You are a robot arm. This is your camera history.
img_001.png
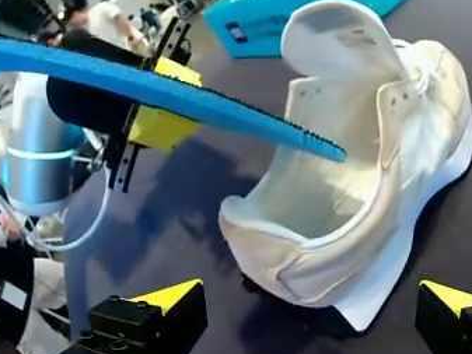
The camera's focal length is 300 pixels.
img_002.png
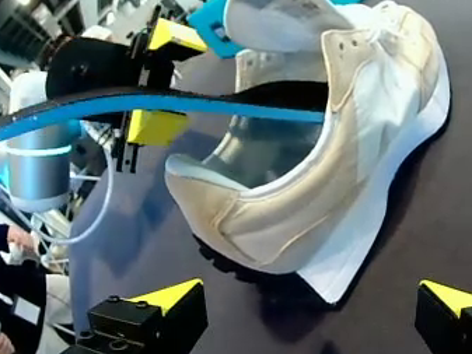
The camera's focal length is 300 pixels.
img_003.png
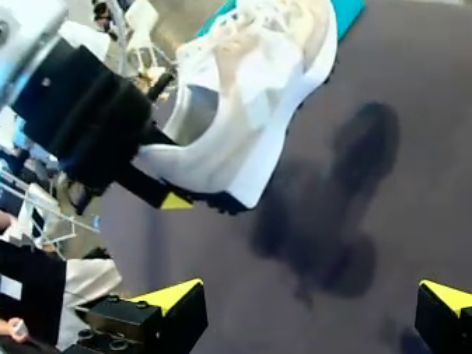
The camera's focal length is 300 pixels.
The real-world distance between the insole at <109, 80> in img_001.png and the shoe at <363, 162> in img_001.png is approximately 7 in.
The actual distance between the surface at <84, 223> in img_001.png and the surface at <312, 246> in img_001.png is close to 26 in.
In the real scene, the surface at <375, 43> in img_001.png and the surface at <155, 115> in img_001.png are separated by 5 in, point to point.
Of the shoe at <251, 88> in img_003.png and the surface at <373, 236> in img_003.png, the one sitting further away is the surface at <373, 236> in img_003.png.
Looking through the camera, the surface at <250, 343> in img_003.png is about 17 in away.
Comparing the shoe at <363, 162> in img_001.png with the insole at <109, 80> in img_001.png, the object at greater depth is the shoe.
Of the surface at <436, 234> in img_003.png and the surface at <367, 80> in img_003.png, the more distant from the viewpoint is the surface at <367, 80> in img_003.png.
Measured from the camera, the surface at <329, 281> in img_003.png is 16 in away.
